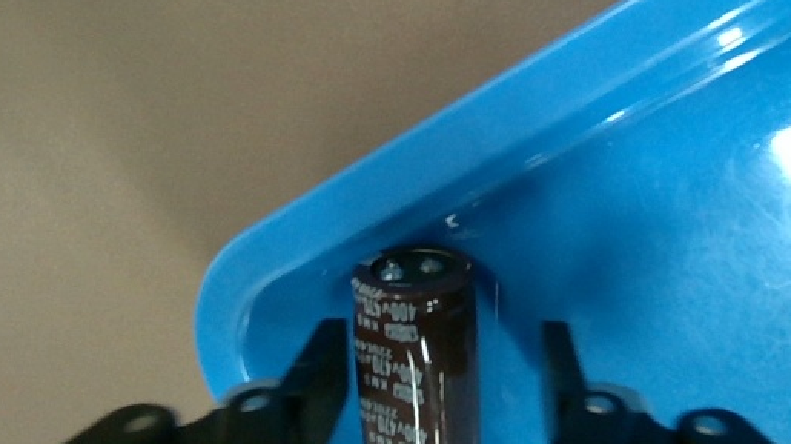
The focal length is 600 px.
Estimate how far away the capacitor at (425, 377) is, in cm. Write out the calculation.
Real size ≈ 2.8 cm
Opposite edges: (358, 380), (478, 376)
Size in the image = sqrt((478 - 358)^2 + (380 - 376)^2) = 120 px
Distance = focal length * real size / size in the image = 600 * 2.8 / 120 = 14.0 cm
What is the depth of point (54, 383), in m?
0.202
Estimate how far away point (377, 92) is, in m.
0.154
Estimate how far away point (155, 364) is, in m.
0.190
